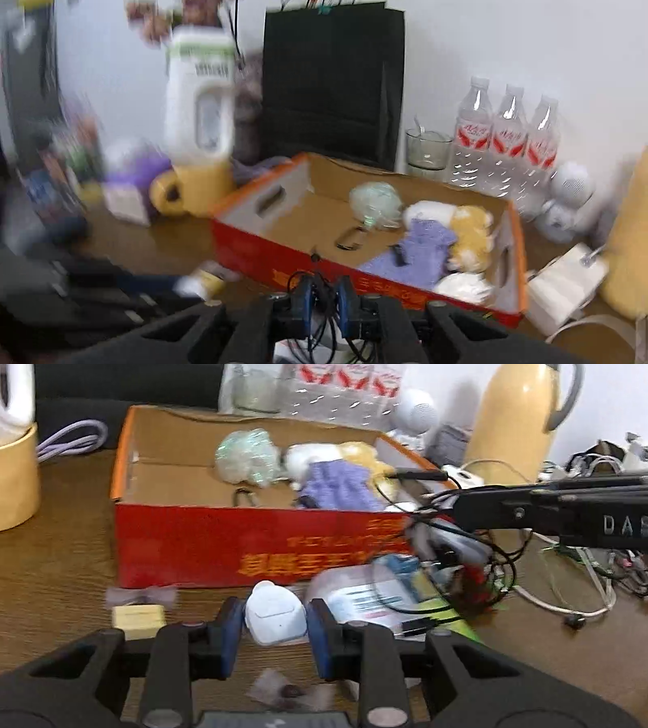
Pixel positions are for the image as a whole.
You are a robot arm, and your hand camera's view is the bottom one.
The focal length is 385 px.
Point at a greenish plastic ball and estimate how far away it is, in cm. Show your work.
Position in the image: (245, 459)
Opposite edges: (214, 463), (280, 455)
Size in pixels = sqrt((280 - 214)^2 + (463 - 455)^2) = 66 px
Real size ≈ 7.3 cm
Depth = focal length * real size / size in pixels = 385 * 7.3 / 66 = 42.6 cm
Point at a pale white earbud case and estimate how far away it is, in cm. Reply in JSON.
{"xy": [276, 623], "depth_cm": 14.8}
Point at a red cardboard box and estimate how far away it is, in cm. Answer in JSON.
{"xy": [187, 539], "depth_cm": 24.3}
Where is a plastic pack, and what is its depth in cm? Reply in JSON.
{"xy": [361, 595], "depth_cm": 23.2}
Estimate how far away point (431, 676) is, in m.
0.082
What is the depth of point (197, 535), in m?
0.244
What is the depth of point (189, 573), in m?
0.259
